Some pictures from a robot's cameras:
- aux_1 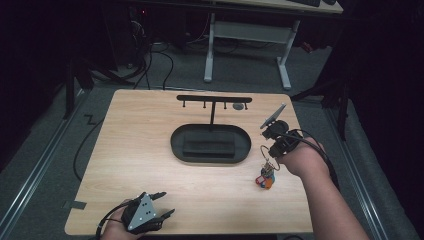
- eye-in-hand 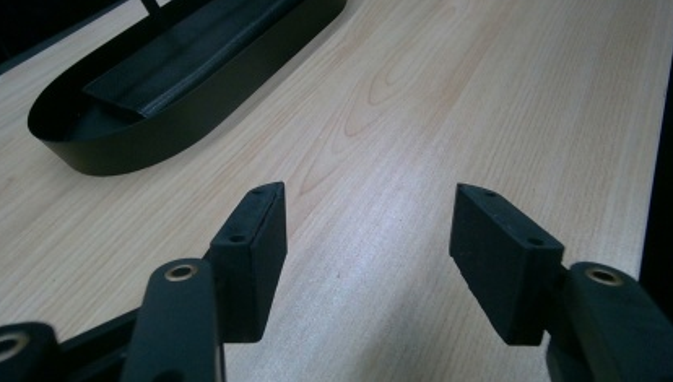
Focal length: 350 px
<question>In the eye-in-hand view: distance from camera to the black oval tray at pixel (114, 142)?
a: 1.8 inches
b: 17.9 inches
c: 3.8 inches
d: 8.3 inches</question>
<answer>d</answer>
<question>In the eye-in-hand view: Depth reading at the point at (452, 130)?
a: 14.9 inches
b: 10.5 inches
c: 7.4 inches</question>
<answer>c</answer>
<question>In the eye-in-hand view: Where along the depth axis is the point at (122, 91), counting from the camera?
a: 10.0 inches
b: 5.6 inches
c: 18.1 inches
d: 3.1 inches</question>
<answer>a</answer>
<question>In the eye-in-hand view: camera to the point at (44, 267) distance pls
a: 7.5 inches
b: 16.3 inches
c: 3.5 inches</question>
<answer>a</answer>
